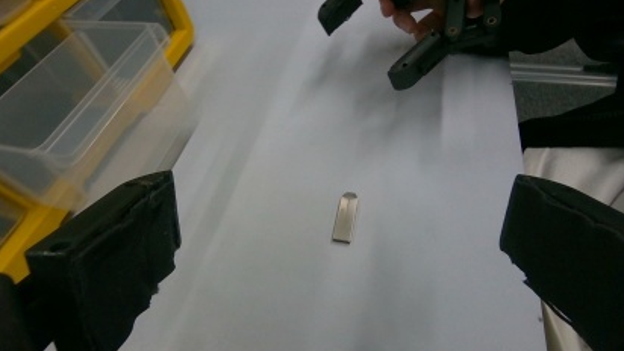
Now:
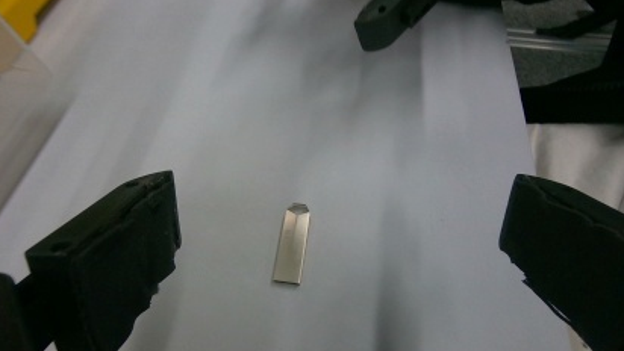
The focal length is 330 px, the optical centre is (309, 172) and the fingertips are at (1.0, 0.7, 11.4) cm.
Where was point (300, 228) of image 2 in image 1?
[351, 207]
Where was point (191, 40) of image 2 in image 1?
[275, 82]
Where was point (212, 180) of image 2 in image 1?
[291, 177]
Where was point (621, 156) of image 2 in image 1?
[613, 172]
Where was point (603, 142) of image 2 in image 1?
[604, 162]
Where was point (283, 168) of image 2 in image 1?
[340, 170]
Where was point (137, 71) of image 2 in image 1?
[239, 104]
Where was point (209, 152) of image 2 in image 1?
[289, 159]
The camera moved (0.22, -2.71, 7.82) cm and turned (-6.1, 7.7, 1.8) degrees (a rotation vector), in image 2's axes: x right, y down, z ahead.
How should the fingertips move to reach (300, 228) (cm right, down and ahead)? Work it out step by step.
Same point in image 1: (351, 207)
Lens distortion: small
Without the rotation = (351, 207) rotated by (6.1, -7.7, -1.8) degrees = (307, 171)
Parallax in y = 171 - 228 = -57 px
Pixels from centre = 171 - 172 = -1 px
Depth = (focal length * move down - pixels from centre * move ahead) / parallax = (330 * (-2.71) - (-1) * 7.82) / (-57) = (-894.3 - (-7.82)) / (-57) = -886.48 / (-57) = 15.6 cm
Right of the camera = (x - centre x) * depth / focal length = (300 - 309) * 15.6 / 330 = -0.4 cm
Down from the camera = (y - centre y) * depth / focal length = (228 - 172) * 15.6 / 330 = 2.6 cm
Offset = (right, down, depth) - fingertips = (-0.4, 2.6, 15.6) - (1.0, 0.7, 11.4) = (-1.4, 1.9, 4.2) cm
If I closed now, would that point be between the fingertips? no
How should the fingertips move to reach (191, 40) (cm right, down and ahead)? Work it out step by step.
Same point in image 1: (275, 82)
Lens distortion: small
Without the rotation = (275, 82) rotated by (6.1, -7.7, -1.8) degrees = (224, 42)
Parallax in x = 224 - 191 = 33 px
Pixels from centre = 224 - 309 = -85 px
Depth = (focal length * move right - pixels from centre * move ahead) / parallax = (330 * 0.22 - (-85) * 7.82) / 33 = (72.6 - (-664.7)) / 33 = 737.3 / 33 = 22.3 cm
Right of the camera = (x - centre x) * depth / focal length = (191 - 309) * 22.3 / 330 = -8.0 cm
Down from the camera = (y - centre y) * depth / focal length = (40 - 172) * 22.3 / 330 = -8.9 cm
Offset = (right, down, depth) - fingertips = (-8.0, -8.9, 22.3) - (1.0, 0.7, 11.4) = (-9.0, -9.6, 10.9) cm
If I closed now, would that point be between the fingertips? no
